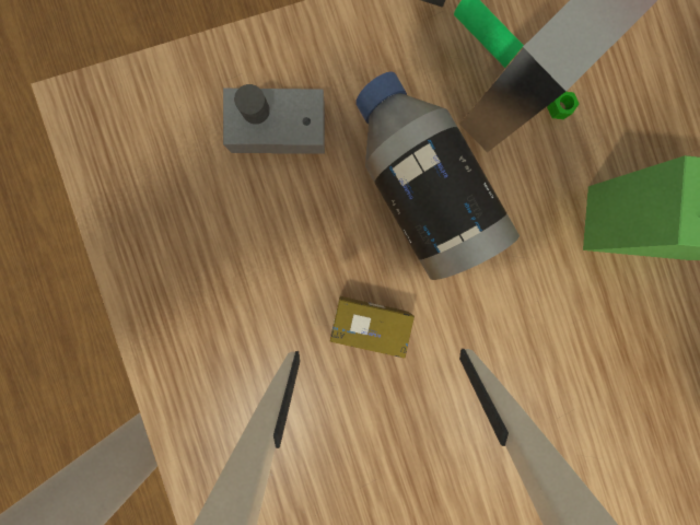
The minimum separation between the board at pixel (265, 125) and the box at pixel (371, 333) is 0.106 metres.
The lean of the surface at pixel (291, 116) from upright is 90 degrees.
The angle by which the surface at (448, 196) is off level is 11 degrees.
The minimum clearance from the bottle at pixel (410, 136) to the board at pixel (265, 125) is 0.024 metres.
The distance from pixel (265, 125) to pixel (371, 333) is 0.158 metres.
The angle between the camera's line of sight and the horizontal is 88 degrees.
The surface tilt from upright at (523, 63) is 0 degrees.
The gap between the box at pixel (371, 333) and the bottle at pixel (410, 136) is 0.027 metres.
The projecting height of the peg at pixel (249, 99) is 0.013 metres.
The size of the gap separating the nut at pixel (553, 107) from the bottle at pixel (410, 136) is 0.090 metres.
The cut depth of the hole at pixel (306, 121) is 0.005 metres.
